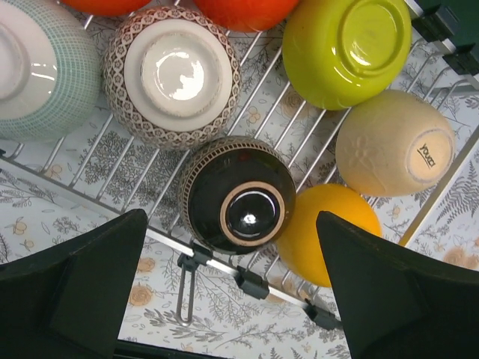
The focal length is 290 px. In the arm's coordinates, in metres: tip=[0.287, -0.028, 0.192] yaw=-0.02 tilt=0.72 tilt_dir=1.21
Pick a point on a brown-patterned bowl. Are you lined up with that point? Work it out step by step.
Brown-patterned bowl: at (236, 197)
Where the gripper would land if lowered vertically: (200, 182)
Error right in the image: about 0.024 m
Error up in the image: about -0.009 m
Image right, in the arm's axes = (cos(yaw), sin(yaw)) = (cos(-0.02), sin(-0.02)) = (1.000, -0.020)
Image up, in the arm's axes = (-sin(yaw), cos(yaw)) = (0.020, 1.000)
Move = error right * image right + error up * image up = 0.024 * (1.000, -0.020) + (-0.009) * (0.020, 1.000) = (0.024, -0.009) m
Target = tip + move = (0.287, -0.028) + (0.024, -0.009) = (0.311, -0.037) m
Distance to move = sqrt(0.024^2 + (-0.009)^2) = 0.026 m
Lined up (within 0.02 m)? 0.026 >= 0.02, so no
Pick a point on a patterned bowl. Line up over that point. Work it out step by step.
Patterned bowl: at (172, 76)
Where the gripper would land if lowered vertically: (200, 182)
Error right in the image: about -0.021 m
Error up in the image: about 0.077 m
Image right, in the arm's axes = (cos(yaw), sin(yaw)) = (cos(-0.02), sin(-0.02)) = (1.000, -0.020)
Image up, in the arm's axes = (-sin(yaw), cos(yaw)) = (0.020, 1.000)
Move = error right * image right + error up * image up = -0.021 * (1.000, -0.020) + 0.077 * (0.020, 1.000) = (-0.019, 0.077) m
Target = tip + move = (0.287, -0.028) + (-0.019, 0.077) = (0.268, 0.049) m
Distance to move = sqrt((-0.019)^2 + 0.077^2) = 0.079 m
Lined up before the move (within 0.02 m)? 0.079 >= 0.02, so no
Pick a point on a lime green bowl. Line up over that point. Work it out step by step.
Lime green bowl: at (346, 46)
Where the gripper would land if lowered vertically: (200, 182)
Error right in the image: about 0.112 m
Error up in the image: about 0.105 m
Image right, in the arm's axes = (cos(yaw), sin(yaw)) = (cos(-0.02), sin(-0.02)) = (1.000, -0.020)
Image up, in the arm's axes = (-sin(yaw), cos(yaw)) = (0.020, 1.000)
Move = error right * image right + error up * image up = 0.112 * (1.000, -0.020) + 0.105 * (0.020, 1.000) = (0.114, 0.103) m
Target = tip + move = (0.287, -0.028) + (0.114, 0.103) = (0.401, 0.075) m
Distance to move = sqrt(0.114^2 + 0.103^2) = 0.154 m
Lined up before the move (within 0.02 m)? 0.154 >= 0.02, so no
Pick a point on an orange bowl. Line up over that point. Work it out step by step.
Orange bowl: at (238, 15)
Where the gripper would land if lowered vertically: (200, 182)
Error right in the image: about 0.034 m
Error up in the image: about 0.130 m
Image right, in the arm's axes = (cos(yaw), sin(yaw)) = (cos(-0.02), sin(-0.02)) = (1.000, -0.020)
Image up, in the arm's axes = (-sin(yaw), cos(yaw)) = (0.020, 1.000)
Move = error right * image right + error up * image up = 0.034 * (1.000, -0.020) + 0.130 * (0.020, 1.000) = (0.037, 0.129) m
Target = tip + move = (0.287, -0.028) + (0.037, 0.129) = (0.324, 0.101) m
Distance to move = sqrt(0.037^2 + 0.129^2) = 0.134 m
Lined up before the move (within 0.02 m)? 0.134 >= 0.02, so no
